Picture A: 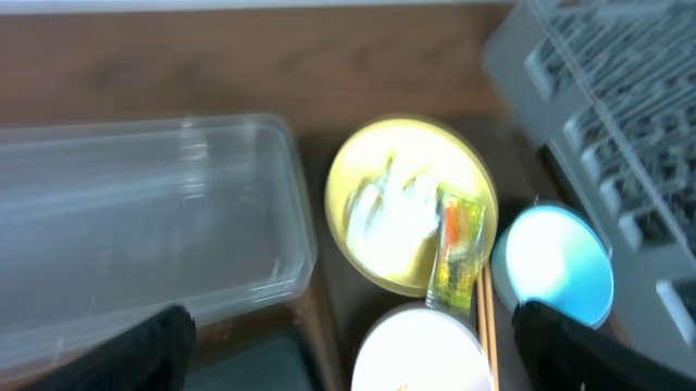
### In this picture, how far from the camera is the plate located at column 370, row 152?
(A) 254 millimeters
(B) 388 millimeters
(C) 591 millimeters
(B) 388 millimeters

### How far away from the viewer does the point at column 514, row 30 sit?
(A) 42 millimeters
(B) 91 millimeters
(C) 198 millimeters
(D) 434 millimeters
(D) 434 millimeters

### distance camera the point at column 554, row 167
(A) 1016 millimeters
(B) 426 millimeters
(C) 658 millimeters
(B) 426 millimeters

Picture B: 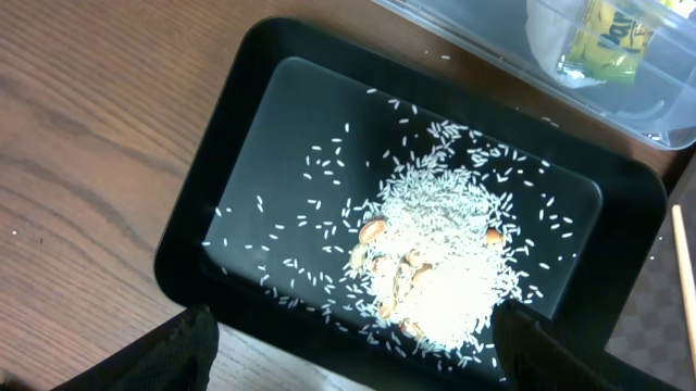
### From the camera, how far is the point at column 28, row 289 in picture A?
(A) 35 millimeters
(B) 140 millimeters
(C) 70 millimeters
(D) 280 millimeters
(D) 280 millimeters

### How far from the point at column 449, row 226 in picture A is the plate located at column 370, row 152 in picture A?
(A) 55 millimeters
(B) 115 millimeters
(B) 115 millimeters

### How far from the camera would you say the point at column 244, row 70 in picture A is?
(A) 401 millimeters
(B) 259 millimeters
(A) 401 millimeters

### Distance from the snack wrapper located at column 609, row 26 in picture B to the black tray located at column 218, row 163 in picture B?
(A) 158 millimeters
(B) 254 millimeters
(B) 254 millimeters

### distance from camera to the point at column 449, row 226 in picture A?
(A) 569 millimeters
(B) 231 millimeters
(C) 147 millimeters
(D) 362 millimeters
(D) 362 millimeters

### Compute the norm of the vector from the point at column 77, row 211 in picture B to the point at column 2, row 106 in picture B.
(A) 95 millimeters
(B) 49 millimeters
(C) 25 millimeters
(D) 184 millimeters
(A) 95 millimeters

